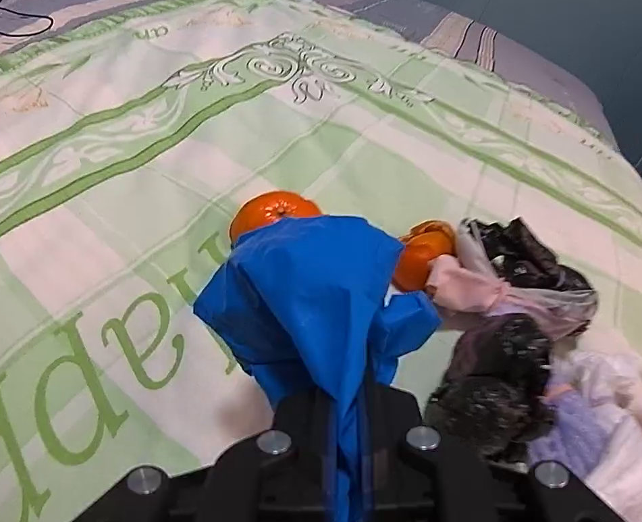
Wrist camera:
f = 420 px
- Let me know the depth of point (288, 211). I need it in inches. Roughly is fine. Number only.
= 10
- What is the true 3D distance from point (321, 435) to point (70, 263)? I need it in inches. Roughly is fine. Number only.
= 8
- From where the camera is, is point (638, 501) the more distant one compared to point (70, 263)? Return a boolean.
= false
- Which sits in front relative to the camera, point (458, 281) or point (242, 264)?
= point (242, 264)
- Looking at this photo, would you say point (321, 435) is nearer to the camera than point (150, 244)? Return a boolean.
= true
- Point (458, 281) and point (242, 264): distance? I need it in inches. Roughly is fine. Number only.
= 7
